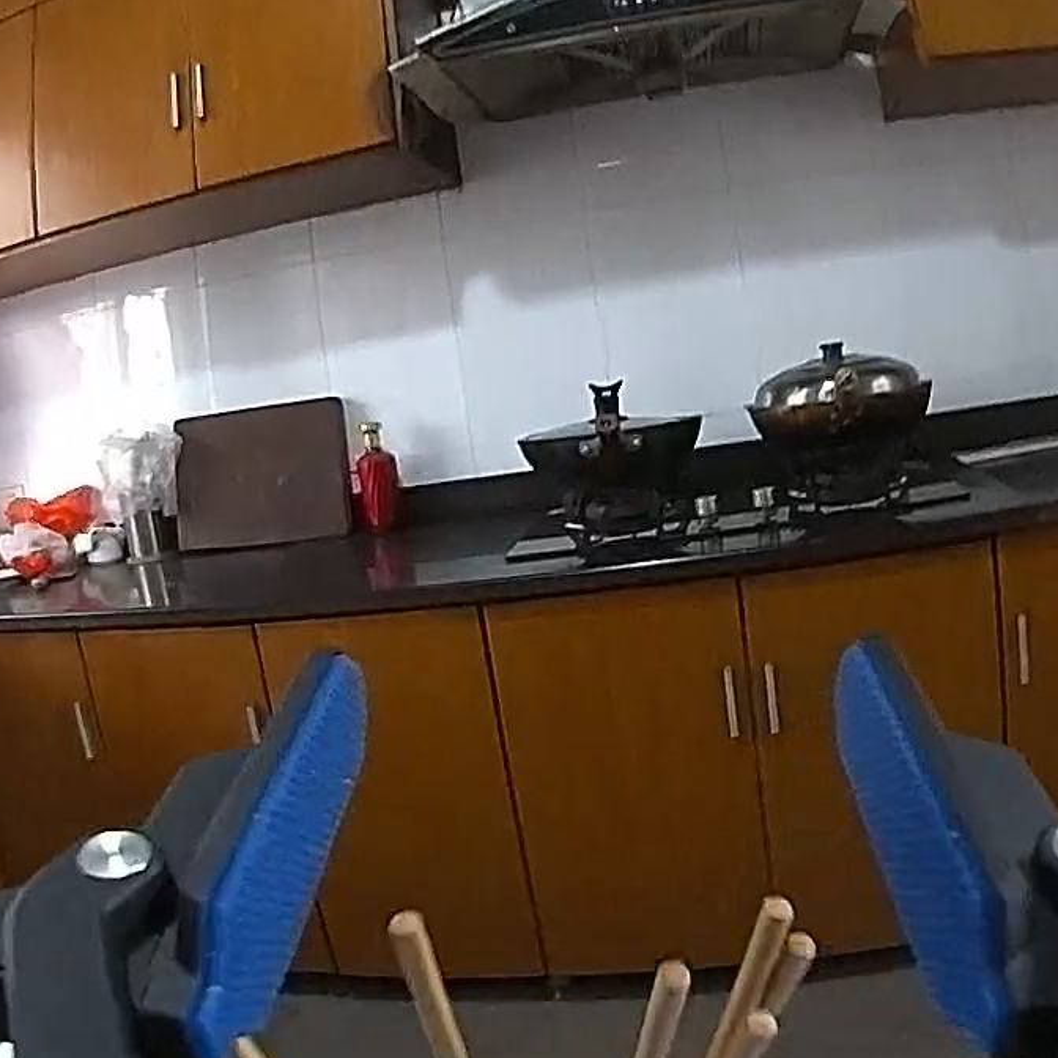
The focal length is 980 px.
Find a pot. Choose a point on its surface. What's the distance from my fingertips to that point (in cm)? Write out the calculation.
Where the fingertips would meet: pixel (611, 680), depth: about 12.9 cm
Pot: pixel (836, 402), depth: about 148.4 cm
Forward = object depth - fingertip depth = 148.4 - 12.9 = 135.5 cm
Right of the fingertips: about 36.1 cm
Down from the fingertips: about -5.2 cm
Total distance = sqrt(forward^2 + right^2 + down^2) = sqrt(135.5^2 + 36.1^2 + (-5.2)^2) = 140.3 cm
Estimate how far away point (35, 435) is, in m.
2.084
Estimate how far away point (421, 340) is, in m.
1.944
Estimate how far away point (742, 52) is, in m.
1.709
